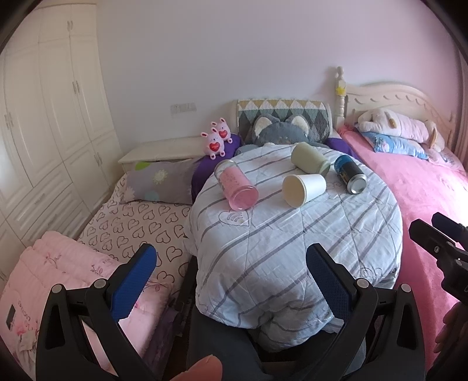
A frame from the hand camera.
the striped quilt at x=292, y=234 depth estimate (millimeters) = 327
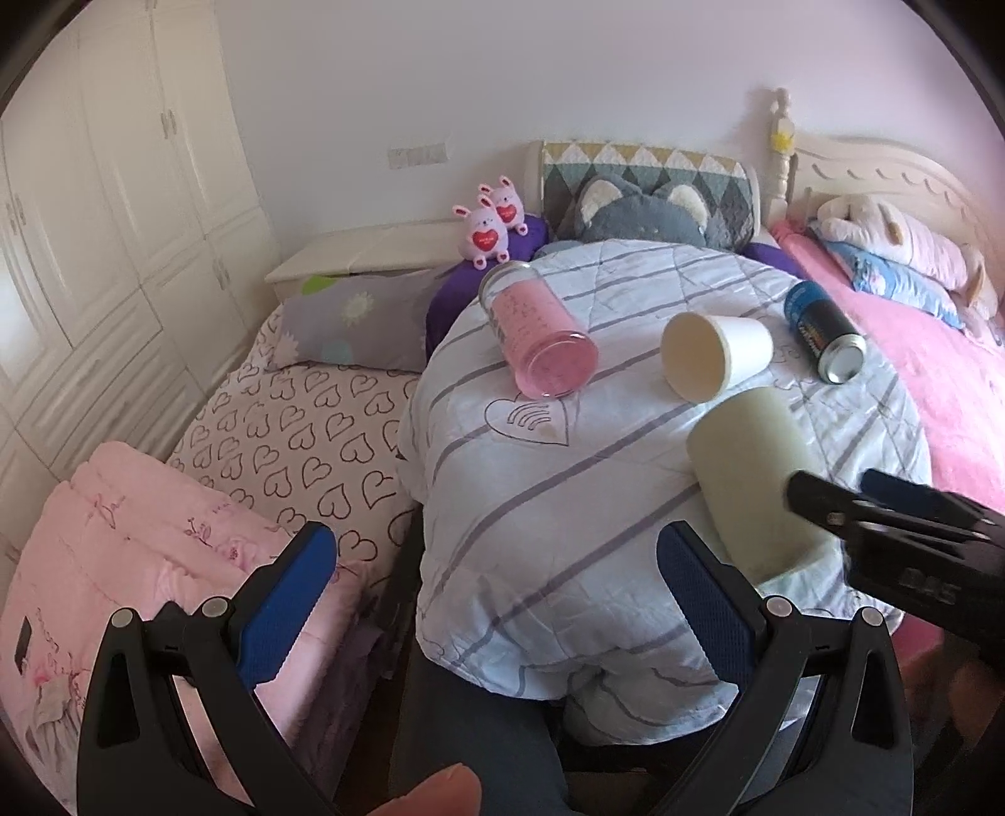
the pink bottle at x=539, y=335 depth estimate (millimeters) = 272
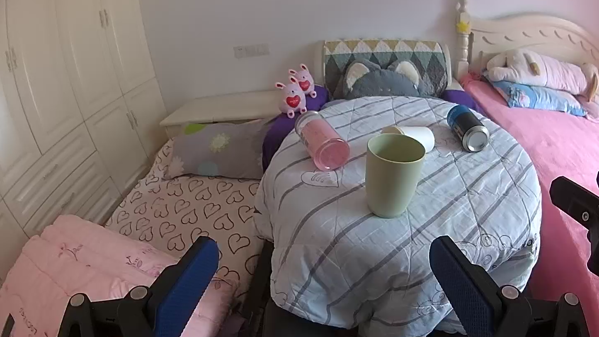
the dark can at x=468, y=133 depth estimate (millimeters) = 445
